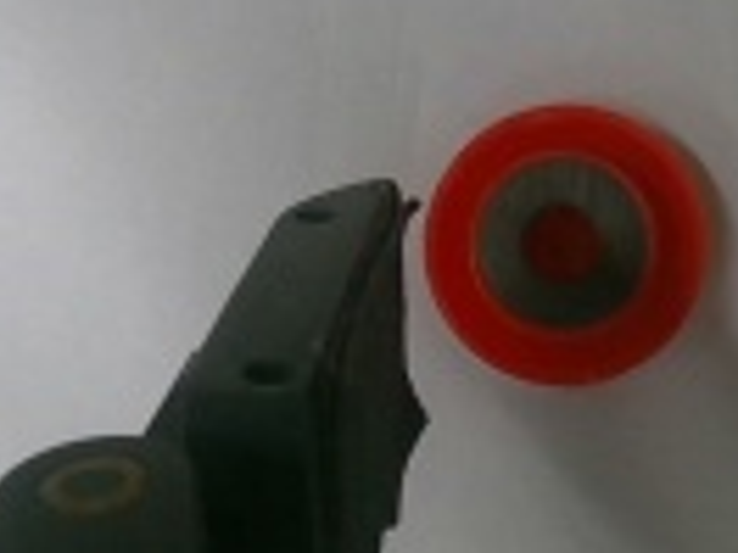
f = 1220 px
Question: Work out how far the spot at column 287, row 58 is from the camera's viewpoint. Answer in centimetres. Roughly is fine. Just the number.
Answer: 14

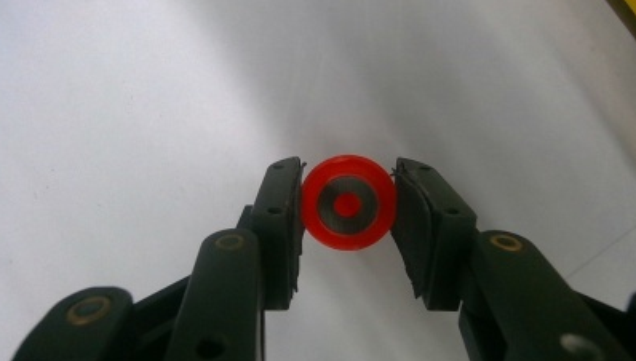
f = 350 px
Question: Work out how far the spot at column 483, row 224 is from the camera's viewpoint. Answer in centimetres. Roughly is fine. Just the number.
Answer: 14

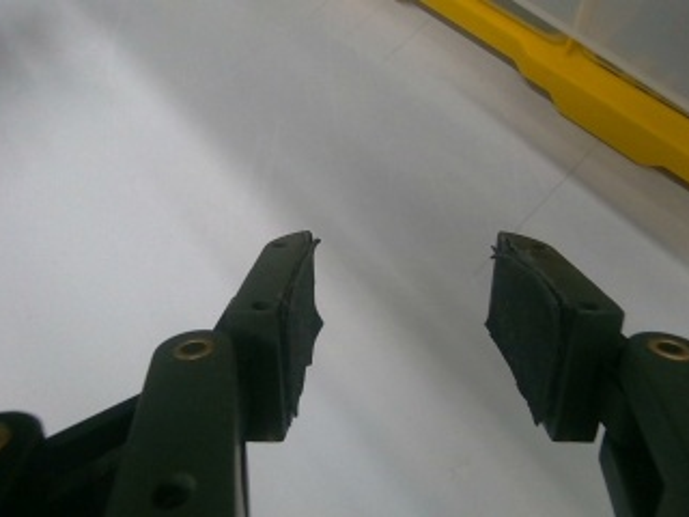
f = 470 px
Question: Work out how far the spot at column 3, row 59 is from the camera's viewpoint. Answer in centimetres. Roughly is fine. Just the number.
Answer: 31

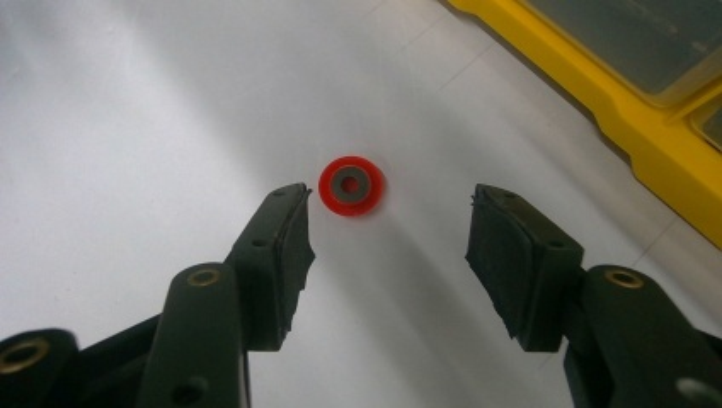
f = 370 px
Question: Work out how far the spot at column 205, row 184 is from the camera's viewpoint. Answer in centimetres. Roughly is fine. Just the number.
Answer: 18

